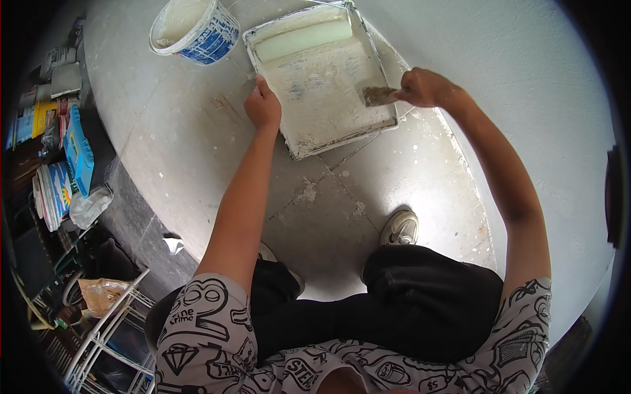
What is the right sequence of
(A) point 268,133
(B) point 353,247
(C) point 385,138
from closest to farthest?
(A) point 268,133, (C) point 385,138, (B) point 353,247

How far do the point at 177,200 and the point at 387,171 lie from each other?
681 millimetres

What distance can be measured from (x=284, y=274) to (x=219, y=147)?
16.10 inches

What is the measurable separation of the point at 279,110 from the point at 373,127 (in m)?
0.229

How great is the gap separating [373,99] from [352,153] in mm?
153

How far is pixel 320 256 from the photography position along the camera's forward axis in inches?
24.76

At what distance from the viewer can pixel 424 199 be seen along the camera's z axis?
0.541m

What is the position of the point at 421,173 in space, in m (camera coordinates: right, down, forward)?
(0.310, -0.067, 0.516)

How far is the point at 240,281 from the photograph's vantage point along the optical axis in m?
0.237

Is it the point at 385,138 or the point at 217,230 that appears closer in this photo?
the point at 217,230

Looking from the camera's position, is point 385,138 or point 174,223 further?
point 174,223

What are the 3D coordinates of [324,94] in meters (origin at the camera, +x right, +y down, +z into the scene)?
(0.029, -0.245, 0.443)

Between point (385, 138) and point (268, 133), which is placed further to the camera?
point (385, 138)

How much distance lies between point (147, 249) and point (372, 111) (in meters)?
1.069

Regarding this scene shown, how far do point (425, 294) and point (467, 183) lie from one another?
0.523 m

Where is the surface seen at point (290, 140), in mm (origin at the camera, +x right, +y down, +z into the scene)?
(-55, -138, 483)

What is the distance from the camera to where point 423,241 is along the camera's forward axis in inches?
23.24

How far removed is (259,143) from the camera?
371 millimetres

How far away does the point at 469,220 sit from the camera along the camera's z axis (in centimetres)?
56.0

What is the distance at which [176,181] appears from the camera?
1.845ft

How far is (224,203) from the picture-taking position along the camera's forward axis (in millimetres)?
305

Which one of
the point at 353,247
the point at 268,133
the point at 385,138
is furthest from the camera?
the point at 353,247

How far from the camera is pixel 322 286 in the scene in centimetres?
67.7
